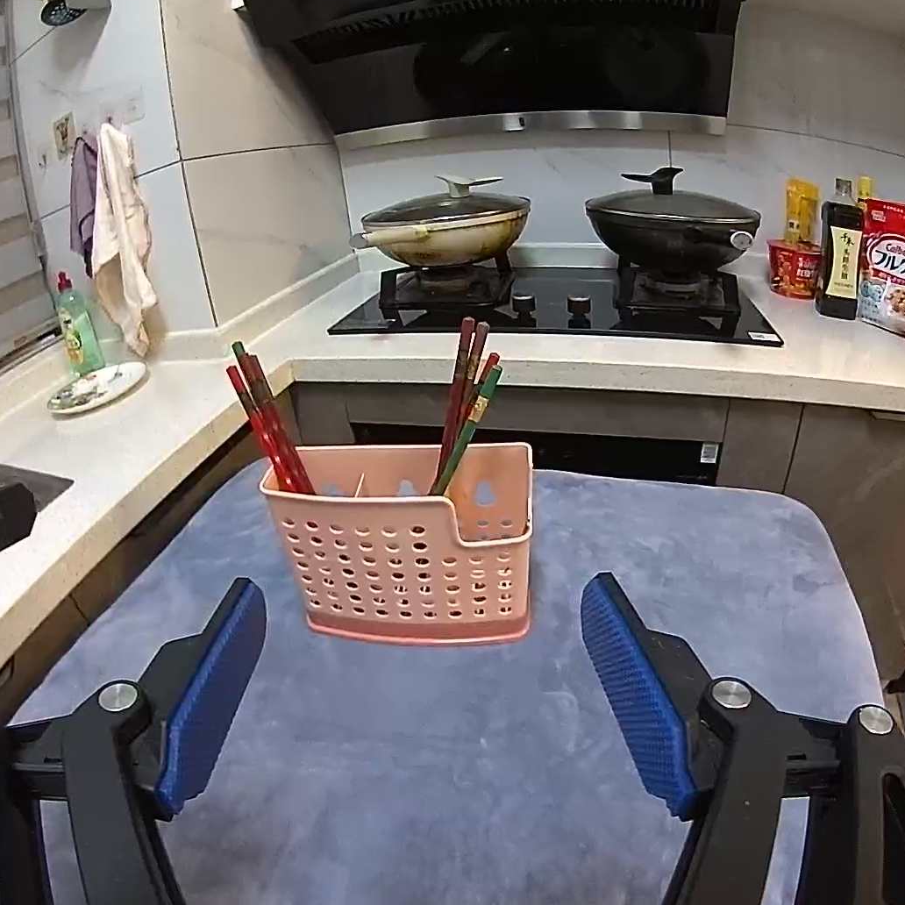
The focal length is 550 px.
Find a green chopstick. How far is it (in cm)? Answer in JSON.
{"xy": [486, 392], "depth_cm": 35.0}
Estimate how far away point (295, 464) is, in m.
0.40
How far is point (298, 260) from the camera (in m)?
1.11
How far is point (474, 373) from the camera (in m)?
0.36
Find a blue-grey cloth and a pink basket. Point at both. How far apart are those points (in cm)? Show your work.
Blue-grey cloth: at (412, 823), depth ~ 28.6 cm
Pink basket: at (393, 566), depth ~ 37.7 cm
Offset across the image ~ 15.6 cm
Depth offset = 37.7 - 28.6 = 9.1 cm
Straight-line distance = sqrt(offset across the image**2 + depth offset**2) = sqrt(15.6**2 + 9.1**2) = 18.1 cm
